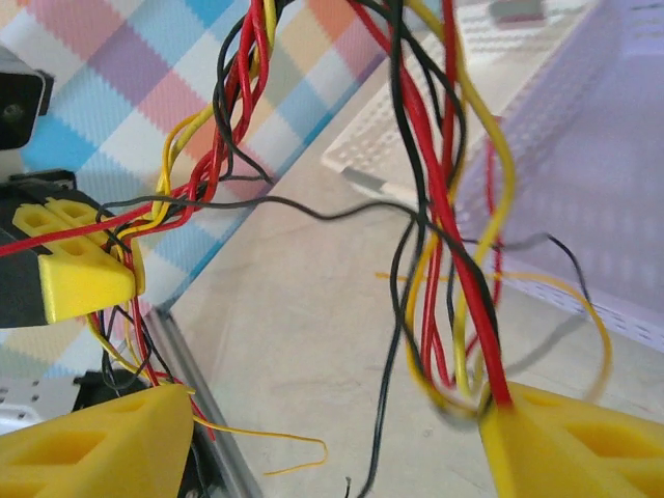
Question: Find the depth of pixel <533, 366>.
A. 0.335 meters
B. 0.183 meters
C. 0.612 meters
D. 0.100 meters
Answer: A

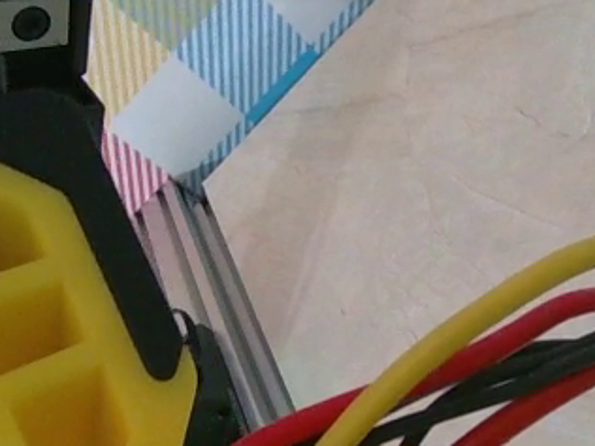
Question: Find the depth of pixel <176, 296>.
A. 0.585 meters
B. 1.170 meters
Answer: A

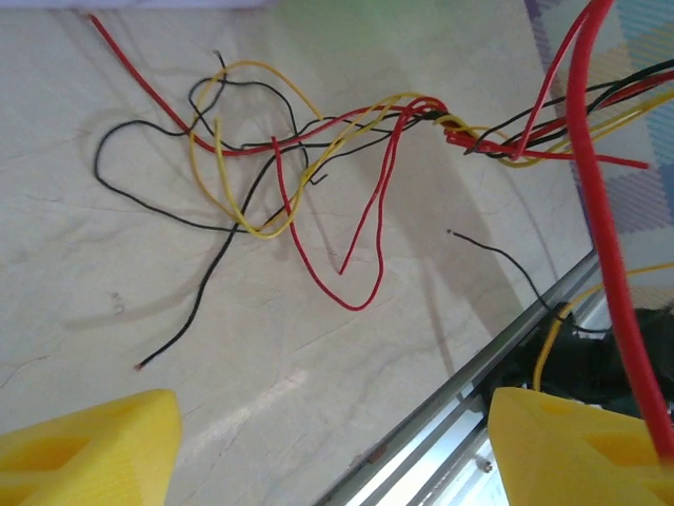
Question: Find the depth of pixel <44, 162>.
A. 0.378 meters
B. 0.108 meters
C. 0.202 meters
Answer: C

